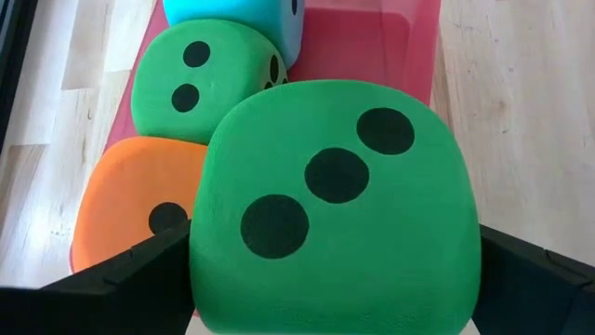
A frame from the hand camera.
Q1. If you set aside whichever of the bright green die @ (335, 204) and the orange die @ (130, 209) is farther from the camera, is the bright green die @ (335, 204) what remains?
A1. yes

Q2. Which side of the gripper, from the camera's view, would a correct description put the orange die @ (130, 209) on, right or left?
A2. left

Q3. Suppose a sound pulse were emitted from the camera. Which would it hit sooner, the bright green die @ (335, 204) or the orange die @ (130, 209)?
A3. the bright green die

Q4. With x increasing rightward, is the step dx from the image centre to the orange die @ (130, 209) positive?
A4. no

